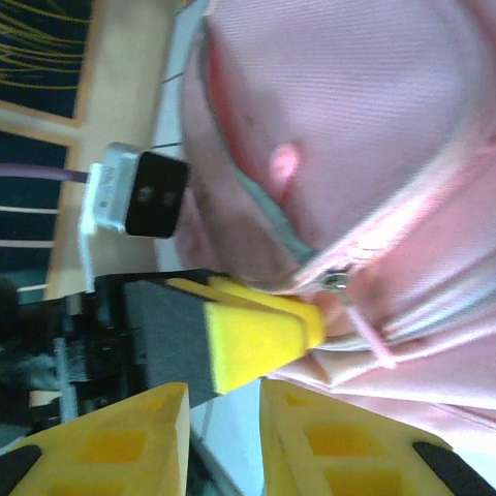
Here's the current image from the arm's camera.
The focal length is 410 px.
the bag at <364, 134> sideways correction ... right 57 mm
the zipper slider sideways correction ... right 49 mm
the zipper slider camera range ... 173 mm
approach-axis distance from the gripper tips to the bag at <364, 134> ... 96 mm
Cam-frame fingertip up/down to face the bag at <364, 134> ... up
